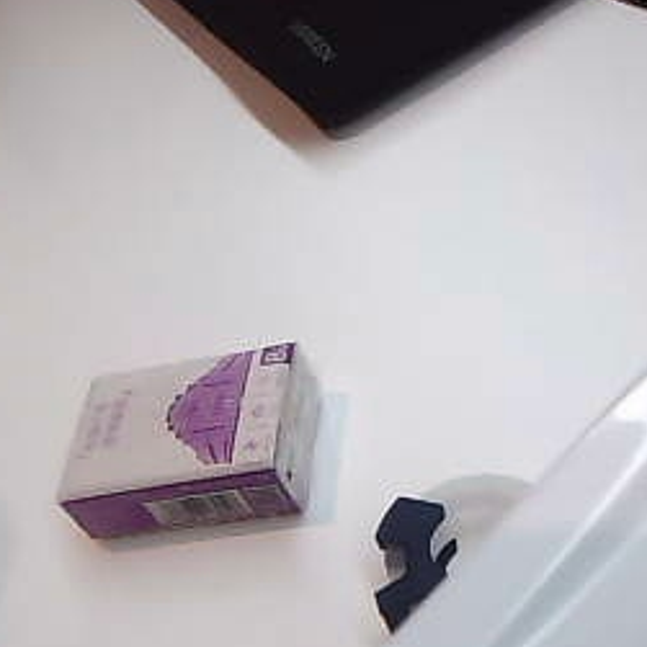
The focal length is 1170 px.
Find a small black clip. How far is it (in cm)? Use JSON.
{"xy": [408, 529], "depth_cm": 31.6}
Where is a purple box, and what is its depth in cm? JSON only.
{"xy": [197, 444], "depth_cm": 35.1}
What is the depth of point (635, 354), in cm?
35.0
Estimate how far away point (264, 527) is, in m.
0.358
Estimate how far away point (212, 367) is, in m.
0.372
